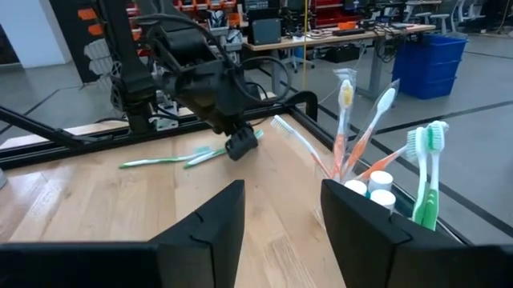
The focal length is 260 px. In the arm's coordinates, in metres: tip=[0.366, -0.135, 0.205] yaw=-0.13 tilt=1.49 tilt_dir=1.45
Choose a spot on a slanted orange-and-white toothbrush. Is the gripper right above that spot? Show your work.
Slanted orange-and-white toothbrush: pixel (346, 93)
Spot straight below the gripper: below the picture
Offset right in the picture ≈ 0.088 m
Offset up in the picture ≈ 0.192 m
Picture right, in the arm's axes = (cos(yaw), sin(yaw)) = (cos(-0.13), sin(-0.13)) = (0.992, -0.130)
Picture up, in the arm's axes = (-sin(yaw), cos(yaw)) = (0.130, 0.992)
Move = offset right × picture right + offset up × picture up = 0.088 × (0.992, -0.130) + 0.192 × (0.130, 0.992) = (0.112, 0.179) m
New position = tip + move = (0.366, -0.135) + (0.112, 0.179) = (0.478, 0.044) m
Length of the move = √(0.112² + 0.179²) = 0.211 m
Lined up (within 0.02 m)? 0.211 ≥ 0.02, so no
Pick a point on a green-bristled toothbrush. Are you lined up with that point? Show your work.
Green-bristled toothbrush: pixel (437, 128)
Spot straight below the gripper: below the picture
Offset right in the picture ≈ 0.154 m
Offset up in the picture ≈ 0.128 m
Picture right, in the arm's axes = (cos(yaw), sin(yaw)) = (cos(-0.13), sin(-0.13)) = (0.992, -0.130)
Picture up, in the arm's axes = (-sin(yaw), cos(yaw)) = (0.130, 0.992)
Move = offset right × picture right + offset up × picture up = 0.154 × (0.992, -0.130) + 0.128 × (0.130, 0.992) = (0.169, 0.107) m
New position = tip + move = (0.366, -0.135) + (0.169, 0.107) = (0.535, -0.028) m
Length of the move = √(0.169² + 0.107²) = 0.200 m
Lined up (within 0.02 m)? 0.200 ≥ 0.02, so no
